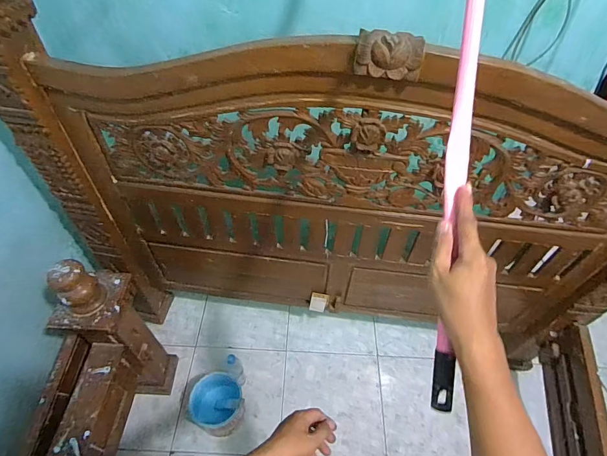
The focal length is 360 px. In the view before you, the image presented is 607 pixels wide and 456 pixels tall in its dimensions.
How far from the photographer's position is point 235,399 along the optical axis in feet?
4.223

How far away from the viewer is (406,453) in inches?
56.69

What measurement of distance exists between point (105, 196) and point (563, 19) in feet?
4.677

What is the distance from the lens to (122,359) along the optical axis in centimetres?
112.7

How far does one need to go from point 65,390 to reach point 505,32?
1685mm

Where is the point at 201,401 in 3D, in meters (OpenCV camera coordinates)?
(-0.371, 0.632, 1.326)

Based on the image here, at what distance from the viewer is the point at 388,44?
66.0cm

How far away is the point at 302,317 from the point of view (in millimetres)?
1653

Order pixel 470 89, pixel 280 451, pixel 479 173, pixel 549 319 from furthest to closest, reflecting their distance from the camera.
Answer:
pixel 549 319, pixel 479 173, pixel 280 451, pixel 470 89

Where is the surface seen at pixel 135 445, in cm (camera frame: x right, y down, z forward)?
(-58.7, 76.0, 127.4)

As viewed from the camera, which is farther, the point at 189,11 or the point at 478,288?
the point at 189,11

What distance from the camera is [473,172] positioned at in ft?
2.867

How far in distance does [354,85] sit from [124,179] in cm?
69.6

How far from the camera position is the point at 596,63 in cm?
106.6

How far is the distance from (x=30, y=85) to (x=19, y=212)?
42.0 cm

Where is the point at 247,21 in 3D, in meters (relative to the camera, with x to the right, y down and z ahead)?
(-0.168, -0.619, 1.091)

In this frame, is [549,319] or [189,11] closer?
[189,11]

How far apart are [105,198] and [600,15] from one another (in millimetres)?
1537

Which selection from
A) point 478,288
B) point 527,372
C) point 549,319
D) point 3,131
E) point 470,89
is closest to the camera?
point 478,288

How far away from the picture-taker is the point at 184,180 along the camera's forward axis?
1011 mm

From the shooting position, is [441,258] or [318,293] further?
[318,293]

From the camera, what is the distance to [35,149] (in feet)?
3.082

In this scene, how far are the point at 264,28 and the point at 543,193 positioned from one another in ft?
2.971
